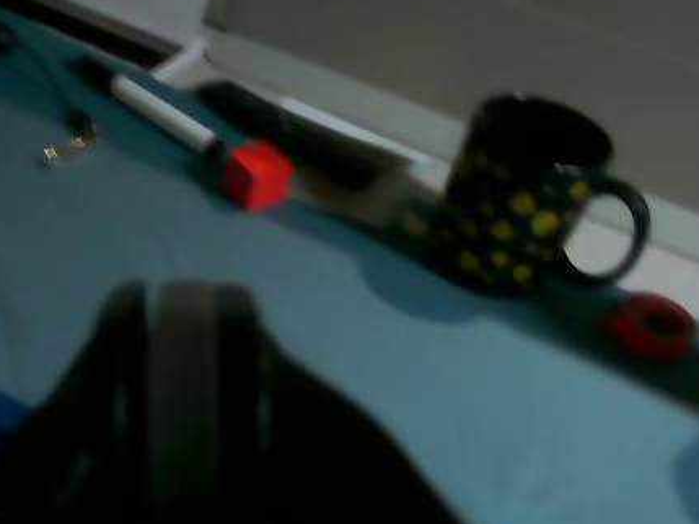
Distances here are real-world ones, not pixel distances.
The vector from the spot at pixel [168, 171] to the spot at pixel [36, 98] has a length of 5 inches.
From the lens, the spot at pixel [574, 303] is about 24 inches away.
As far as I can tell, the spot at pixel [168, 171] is 24 inches from the camera.
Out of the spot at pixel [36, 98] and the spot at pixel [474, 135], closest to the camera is the spot at pixel [474, 135].
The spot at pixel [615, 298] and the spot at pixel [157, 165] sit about 13 inches from each other.
